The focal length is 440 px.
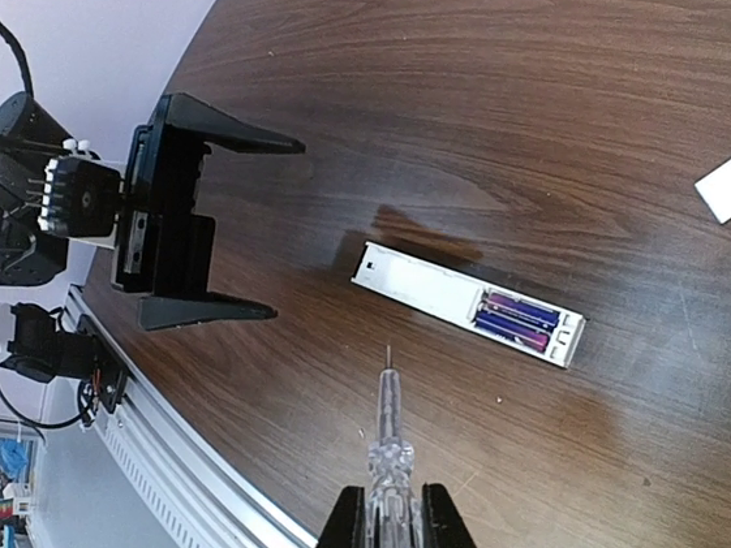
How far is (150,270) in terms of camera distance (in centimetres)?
25.1

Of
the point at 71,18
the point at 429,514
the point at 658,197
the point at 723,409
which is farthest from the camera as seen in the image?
the point at 71,18

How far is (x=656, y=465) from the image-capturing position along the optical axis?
187 millimetres

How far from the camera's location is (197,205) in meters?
0.48

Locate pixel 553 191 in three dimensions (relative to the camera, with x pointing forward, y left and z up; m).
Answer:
(0.259, -0.118, 0.052)

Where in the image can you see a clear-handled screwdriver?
[387, 441]

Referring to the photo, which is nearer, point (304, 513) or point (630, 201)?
point (630, 201)

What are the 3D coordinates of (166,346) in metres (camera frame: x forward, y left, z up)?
(0.451, 0.220, -0.080)

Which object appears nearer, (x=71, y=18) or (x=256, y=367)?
(x=256, y=367)

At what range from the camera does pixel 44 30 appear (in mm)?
497

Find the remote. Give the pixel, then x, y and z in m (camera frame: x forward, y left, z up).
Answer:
(420, 287), at (0.269, -0.033, -0.008)

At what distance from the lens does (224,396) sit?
1.241 feet

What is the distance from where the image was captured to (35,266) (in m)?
0.28

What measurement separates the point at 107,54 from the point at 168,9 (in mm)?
142

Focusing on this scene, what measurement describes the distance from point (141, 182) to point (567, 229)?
25.4 centimetres

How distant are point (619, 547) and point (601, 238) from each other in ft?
0.59

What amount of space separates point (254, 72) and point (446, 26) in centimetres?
25.5

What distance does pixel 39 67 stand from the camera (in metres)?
0.51

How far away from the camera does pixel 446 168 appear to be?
307 millimetres
